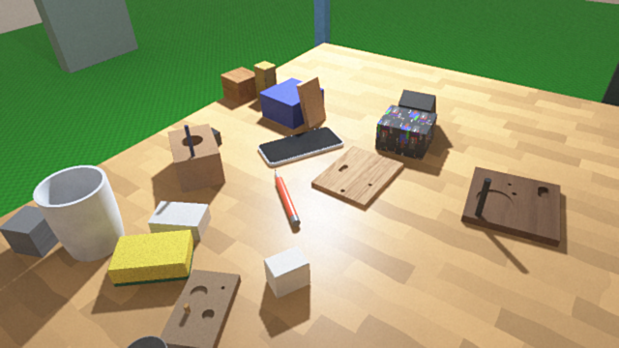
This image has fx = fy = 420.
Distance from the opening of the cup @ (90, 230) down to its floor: 0.102 m
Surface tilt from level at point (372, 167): 0°
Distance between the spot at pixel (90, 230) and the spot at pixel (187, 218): 0.125 m
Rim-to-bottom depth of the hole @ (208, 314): 0.005 m
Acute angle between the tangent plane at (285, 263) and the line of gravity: 90°
